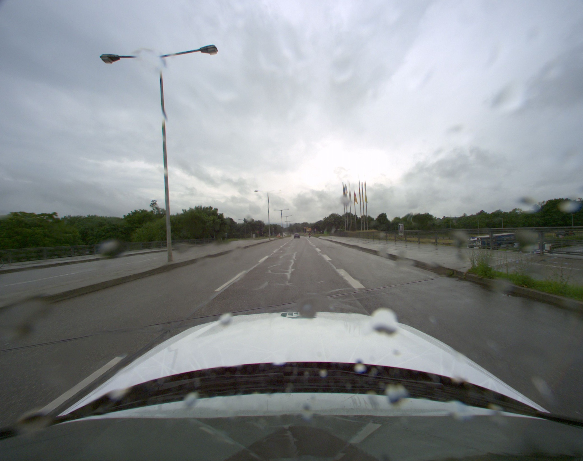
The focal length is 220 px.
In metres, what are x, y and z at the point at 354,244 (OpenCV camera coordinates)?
(5.52, 1.39, 20.54)

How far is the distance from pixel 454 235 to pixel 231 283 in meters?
13.5

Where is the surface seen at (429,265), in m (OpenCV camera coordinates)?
(5.05, 1.34, 8.22)

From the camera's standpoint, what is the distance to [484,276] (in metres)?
5.81

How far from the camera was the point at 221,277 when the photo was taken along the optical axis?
7038mm

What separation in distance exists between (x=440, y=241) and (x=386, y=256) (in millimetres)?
5145

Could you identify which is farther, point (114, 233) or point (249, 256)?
point (114, 233)

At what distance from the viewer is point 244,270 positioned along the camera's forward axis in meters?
8.63

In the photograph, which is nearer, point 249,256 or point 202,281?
point 202,281

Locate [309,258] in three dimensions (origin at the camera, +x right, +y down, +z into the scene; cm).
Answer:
(73, 157, 1180)

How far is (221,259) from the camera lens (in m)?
12.6

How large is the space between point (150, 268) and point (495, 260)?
1096 cm

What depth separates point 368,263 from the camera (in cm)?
957

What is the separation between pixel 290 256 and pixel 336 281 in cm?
744

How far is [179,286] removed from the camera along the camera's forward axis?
19.9 ft

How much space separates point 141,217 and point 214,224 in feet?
147

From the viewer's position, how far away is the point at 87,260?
18330mm

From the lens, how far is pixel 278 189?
149 feet

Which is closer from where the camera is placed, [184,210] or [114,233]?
[184,210]

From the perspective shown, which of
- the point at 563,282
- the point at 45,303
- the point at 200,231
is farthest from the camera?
the point at 200,231

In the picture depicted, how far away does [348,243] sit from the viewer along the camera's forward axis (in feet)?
72.4

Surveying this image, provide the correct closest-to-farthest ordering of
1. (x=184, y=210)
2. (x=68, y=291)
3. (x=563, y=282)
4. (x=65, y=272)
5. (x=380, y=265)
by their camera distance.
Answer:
(x=563, y=282), (x=68, y=291), (x=380, y=265), (x=65, y=272), (x=184, y=210)

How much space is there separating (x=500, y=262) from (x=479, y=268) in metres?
0.58
